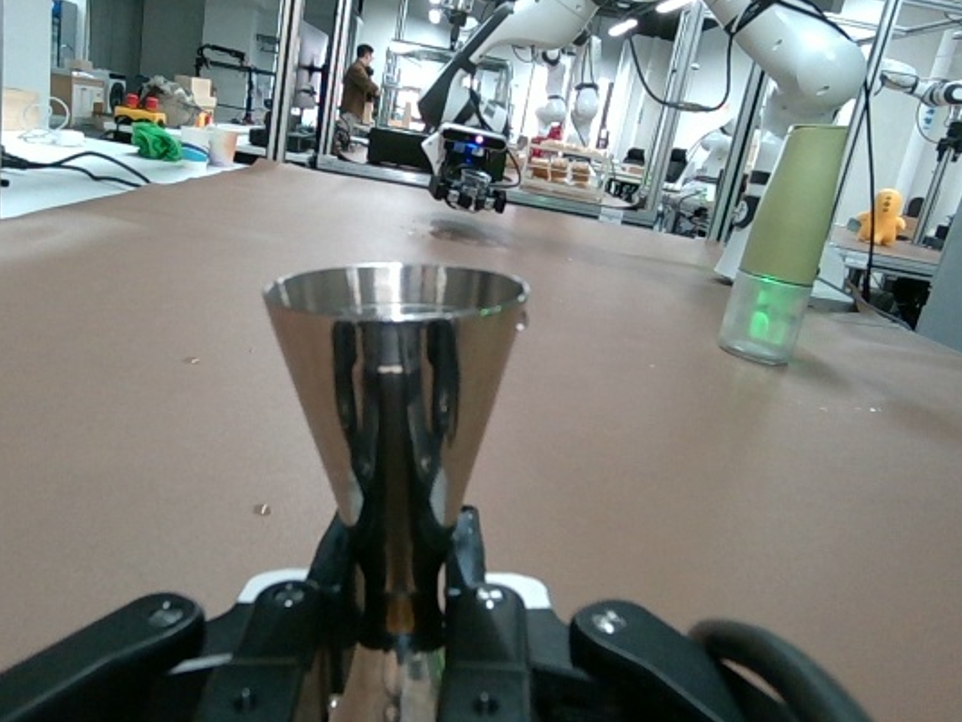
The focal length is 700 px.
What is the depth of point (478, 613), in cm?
11.4
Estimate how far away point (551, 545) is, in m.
0.314
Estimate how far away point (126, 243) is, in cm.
71.0
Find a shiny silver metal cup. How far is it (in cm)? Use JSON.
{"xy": [393, 347], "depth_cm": 9.7}
